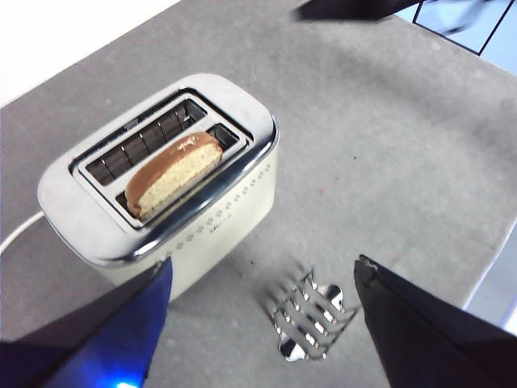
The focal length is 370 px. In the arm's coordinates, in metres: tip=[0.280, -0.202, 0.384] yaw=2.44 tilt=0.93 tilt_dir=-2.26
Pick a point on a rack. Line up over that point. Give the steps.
Rack: at (311, 324)
Going straight down, the gripper lands at: (270, 384)
Error right in the image ≈ 0.055 m
Error up in the image ≈ 0.068 m
Image right, in the arm's axes = (cos(yaw), sin(yaw)) = (cos(2.44), sin(2.44)) = (-0.764, 0.645)
Image up, in the arm's axes = (-sin(yaw), cos(yaw)) = (-0.645, -0.764)
Move = error right · image right + error up · image up = 0.055 · (-0.764, 0.645) + 0.068 · (-0.645, -0.764) = (-0.086, -0.016) m
Target = tip + move = (0.280, -0.202) + (-0.086, -0.016) = (0.194, -0.218) m
Length of the move = √((-0.086)² + (-0.016)²) = 0.087 m
Lined up already (within 0.02 m)? 0.087 ≥ 0.02, so no
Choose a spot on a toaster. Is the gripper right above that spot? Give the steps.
Toaster: at (243, 121)
Going straight down, the gripper lands at: (270, 384)
Error right in the image ≈ -0.026 m
Error up in the image ≈ 0.248 m
Image right, in the arm's axes = (cos(yaw), sin(yaw)) = (cos(2.44), sin(2.44)) = (-0.764, 0.645)
Image up, in the arm's axes = (-sin(yaw), cos(yaw)) = (-0.645, -0.764)
Move = error right · image right + error up · image up = -0.026 · (-0.764, 0.645) + 0.248 · (-0.645, -0.764) = (-0.140, -0.206) m
Target = tip + move = (0.280, -0.202) + (-0.140, -0.206) = (0.140, -0.408) m
Length of the move = √((-0.140)² + (-0.206)²) = 0.249 m
Lined up (within 0.02 m)? 0.249 ≥ 0.02, so no
